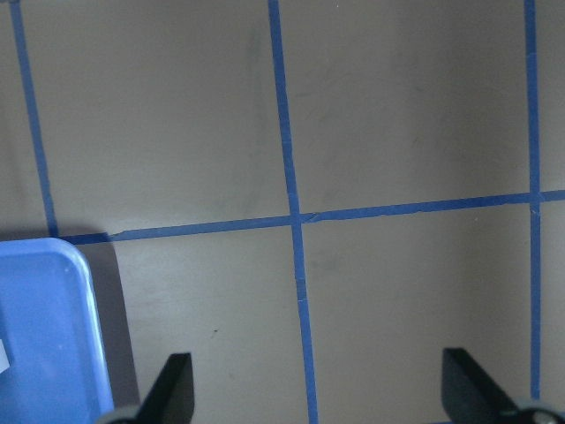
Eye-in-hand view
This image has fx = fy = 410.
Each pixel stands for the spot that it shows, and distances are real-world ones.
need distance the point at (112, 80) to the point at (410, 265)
Approximately 35 centimeters.

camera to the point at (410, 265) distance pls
Approximately 42 centimeters.

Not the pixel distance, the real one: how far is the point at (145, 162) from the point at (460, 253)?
Approximately 33 centimeters.

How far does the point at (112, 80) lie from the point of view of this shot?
Approximately 39 centimeters.

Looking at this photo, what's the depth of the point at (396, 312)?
Approximately 42 centimeters.

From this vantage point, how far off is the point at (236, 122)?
Approximately 40 centimeters.

